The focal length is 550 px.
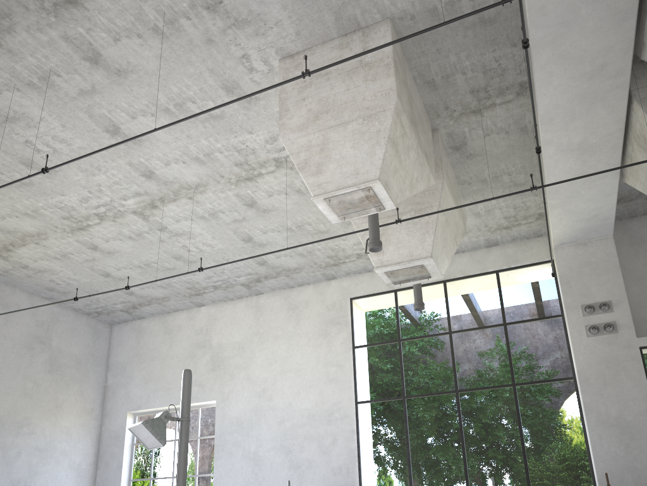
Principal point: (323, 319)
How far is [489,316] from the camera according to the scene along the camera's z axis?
34.0 meters

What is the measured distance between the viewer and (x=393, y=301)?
3044 centimetres

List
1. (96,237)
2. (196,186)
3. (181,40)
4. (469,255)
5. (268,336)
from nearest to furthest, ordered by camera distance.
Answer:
1. (181,40)
2. (196,186)
3. (96,237)
4. (469,255)
5. (268,336)

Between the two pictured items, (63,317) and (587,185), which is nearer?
(587,185)

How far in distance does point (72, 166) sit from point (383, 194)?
7.42m

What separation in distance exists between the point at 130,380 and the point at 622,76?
1723 centimetres

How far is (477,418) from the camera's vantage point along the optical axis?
85.9 feet

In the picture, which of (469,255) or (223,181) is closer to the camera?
(223,181)

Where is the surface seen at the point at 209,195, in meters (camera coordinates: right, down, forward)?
(-2.68, -2.92, 13.02)

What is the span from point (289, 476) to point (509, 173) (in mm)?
10196

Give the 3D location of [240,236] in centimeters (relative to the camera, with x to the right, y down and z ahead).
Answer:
(-224, -224, 1494)

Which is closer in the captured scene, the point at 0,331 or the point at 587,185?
the point at 587,185

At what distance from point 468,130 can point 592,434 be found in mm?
7388

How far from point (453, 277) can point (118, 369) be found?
40.8 ft

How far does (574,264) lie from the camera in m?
14.1

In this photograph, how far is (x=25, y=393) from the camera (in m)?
17.3

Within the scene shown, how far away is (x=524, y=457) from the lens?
13.9 meters

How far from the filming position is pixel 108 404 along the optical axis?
788 inches

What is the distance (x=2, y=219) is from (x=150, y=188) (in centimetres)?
417

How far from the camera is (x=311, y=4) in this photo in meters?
8.27

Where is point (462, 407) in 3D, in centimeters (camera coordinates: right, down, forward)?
(665, 417, 2647)

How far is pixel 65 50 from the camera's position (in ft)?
29.3

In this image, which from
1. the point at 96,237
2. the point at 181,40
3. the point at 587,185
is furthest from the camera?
the point at 96,237
